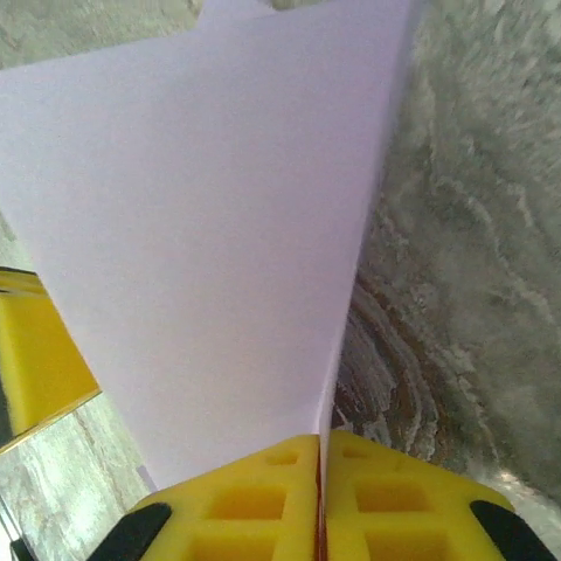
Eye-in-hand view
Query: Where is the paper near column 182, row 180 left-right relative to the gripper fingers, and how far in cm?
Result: 3 cm to the left
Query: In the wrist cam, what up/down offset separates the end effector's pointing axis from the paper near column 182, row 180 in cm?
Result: 5 cm up
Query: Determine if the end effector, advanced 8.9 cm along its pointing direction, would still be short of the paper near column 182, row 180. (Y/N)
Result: N
